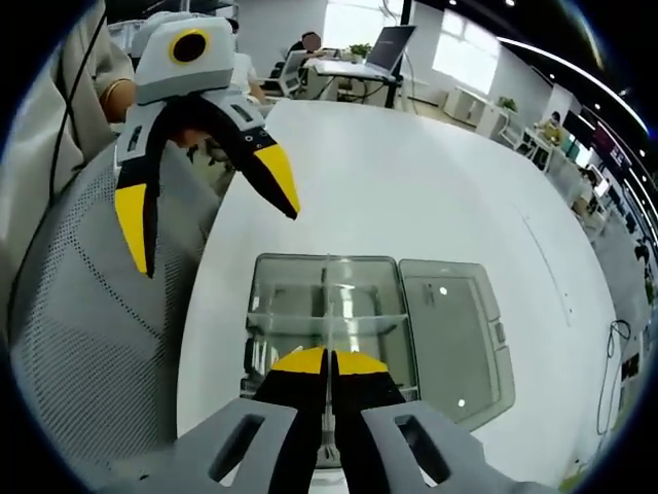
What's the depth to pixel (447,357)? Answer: 14.8 centimetres.
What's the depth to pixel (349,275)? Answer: 19.6 centimetres.
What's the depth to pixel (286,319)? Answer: 14.2 centimetres.
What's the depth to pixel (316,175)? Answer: 31.9 centimetres.
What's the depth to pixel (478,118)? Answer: 297.8 centimetres.
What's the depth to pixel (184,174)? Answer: 21.6 centimetres.
